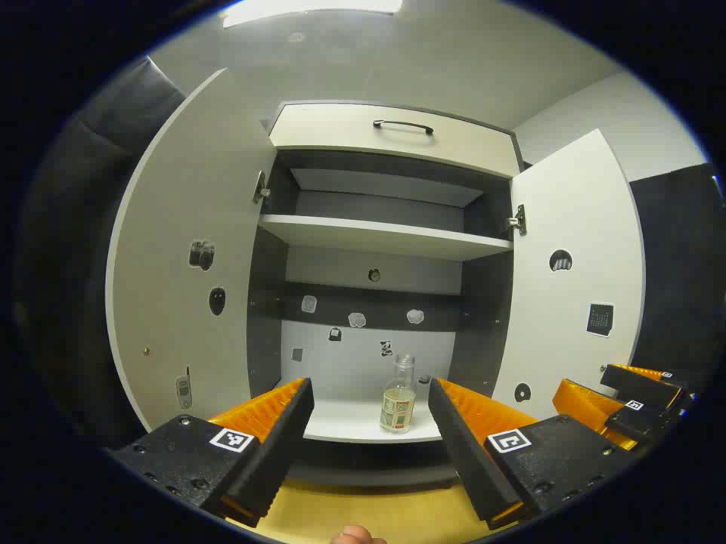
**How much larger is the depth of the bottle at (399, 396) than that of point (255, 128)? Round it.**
Approx. 4 inches

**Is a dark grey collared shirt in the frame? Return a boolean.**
False

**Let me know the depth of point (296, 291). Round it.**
Approx. 25 inches

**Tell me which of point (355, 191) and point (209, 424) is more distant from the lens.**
Point (355, 191)

